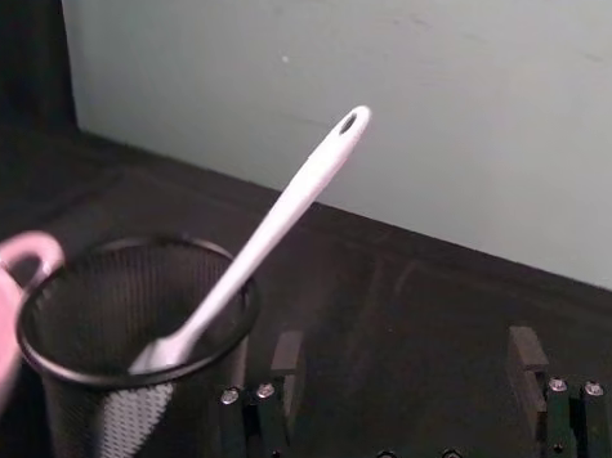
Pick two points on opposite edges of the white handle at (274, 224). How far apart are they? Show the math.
True size ≈ 12.9 cm
Endpoints: (189, 335), (367, 107)
Size in pixels = √((367 − 189)² + (335 − 107)²) = 289 px
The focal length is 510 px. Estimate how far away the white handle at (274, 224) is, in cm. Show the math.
Depth = focal length × true size ÷ size in pixels = 510 × 12.9 ÷ 289 = 22.8 cm
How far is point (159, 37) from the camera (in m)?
0.834
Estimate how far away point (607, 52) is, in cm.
64.8
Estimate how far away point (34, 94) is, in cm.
87.1
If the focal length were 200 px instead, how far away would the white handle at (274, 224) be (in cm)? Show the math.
Depth = focal length × true size ÷ size in pixels = 200 × 12.9 ÷ 289 = 8.9 cm
